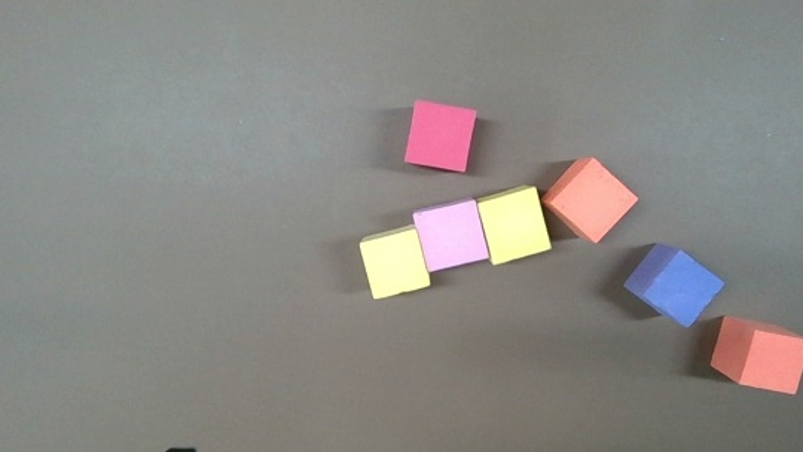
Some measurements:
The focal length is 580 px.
### If x runs from the photo's left edge rightward, is the orange block near (589, 199)'s x minus the purple block near (451, 229)'s x positive?
Yes

### Would a left-to-right scan of this photo reach the yellow block near (394, 263) before the orange block near (589, 199)?
Yes

